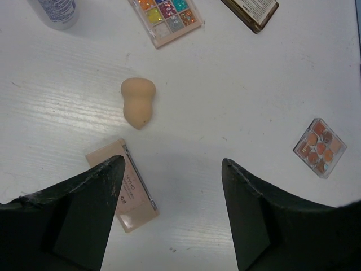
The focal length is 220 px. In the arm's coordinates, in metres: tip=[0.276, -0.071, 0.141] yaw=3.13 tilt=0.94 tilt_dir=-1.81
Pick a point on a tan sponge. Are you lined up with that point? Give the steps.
Tan sponge: pixel (137, 108)
Spot straight below the gripper: (145, 153)
Offset right in the image ≈ -0.014 m
Offset up in the image ≈ 0.051 m
Image right, in the arm's axes = (cos(yaw), sin(yaw)) = (cos(3.13), sin(3.13)) = (-1.000, 0.012)
Image up, in the arm's axes = (-sin(yaw), cos(yaw)) = (-0.012, -1.000)
Move = offset right × image right + offset up × image up = -0.014 × (-1.000, 0.012) + 0.051 × (-0.012, -1.000) = (0.013, -0.051) m
New position = tip + move = (0.276, -0.071) + (0.013, -0.051) = (0.289, -0.122) m
Distance to move = √(0.013² + (-0.051)²) = 0.053 m
Lined up (within 0.02 m)? 0.053 ≥ 0.02, so no
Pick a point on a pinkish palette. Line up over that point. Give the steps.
Pinkish palette: pixel (125, 189)
Spot straight below the gripper: (145, 153)
Offset right in the image ≈ -0.024 m
Offset up in the image ≈ -0.041 m
Image right, in the arm's axes = (cos(yaw), sin(yaw)) = (cos(3.13), sin(3.13)) = (-1.000, 0.012)
Image up, in the arm's axes = (-sin(yaw), cos(yaw)) = (-0.012, -1.000)
Move = offset right × image right + offset up × image up = -0.024 × (-1.000, 0.012) + (-0.041) × (-0.012, -1.000) = (0.024, 0.041) m
New position = tip + move = (0.276, -0.071) + (0.024, 0.041) = (0.300, -0.030) m
Distance to move = √(0.024² + 0.041²) = 0.048 m
Already lined up (within 0.02 m)? 0.048 ≥ 0.02, so no
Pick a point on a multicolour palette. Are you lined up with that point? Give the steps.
Multicolour palette: pixel (165, 14)
Spot straight below the gripper: (145, 153)
Offset right in the image ≈ 0.021 m
Offset up in the image ≈ 0.173 m
Image right, in the arm's axes = (cos(yaw), sin(yaw)) = (cos(3.13), sin(3.13)) = (-1.000, 0.012)
Image up, in the arm's axes = (-sin(yaw), cos(yaw)) = (-0.012, -1.000)
Move = offset right × image right + offset up × image up = 0.021 × (-1.000, 0.012) + 0.173 × (-0.012, -1.000) = (-0.023, -0.173) m
New position = tip + move = (0.276, -0.071) + (-0.023, -0.173) = (0.253, -0.244) m
Distance to move = √((-0.023)² + (-0.173)²) = 0.175 m
Lined up (within 0.02 m)? 0.175 ≥ 0.02, so no
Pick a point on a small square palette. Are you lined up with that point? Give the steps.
Small square palette: pixel (319, 147)
Spot straight below the gripper: (145, 153)
Offset right in the image ≈ 0.265 m
Offset up in the image ≈ 0.008 m
Image right, in the arm's axes = (cos(yaw), sin(yaw)) = (cos(3.13), sin(3.13)) = (-1.000, 0.012)
Image up, in the arm's axes = (-sin(yaw), cos(yaw)) = (-0.012, -1.000)
Move = offset right × image right + offset up × image up = 0.265 × (-1.000, 0.012) + 0.008 × (-0.012, -1.000) = (-0.265, -0.005) m
New position = tip + move = (0.276, -0.071) + (-0.265, -0.005) = (0.011, -0.076) m
Distance to move = √((-0.265)² + (-0.005)²) = 0.265 m
Lined up (within 0.02 m)? 0.265 ≥ 0.02, so no
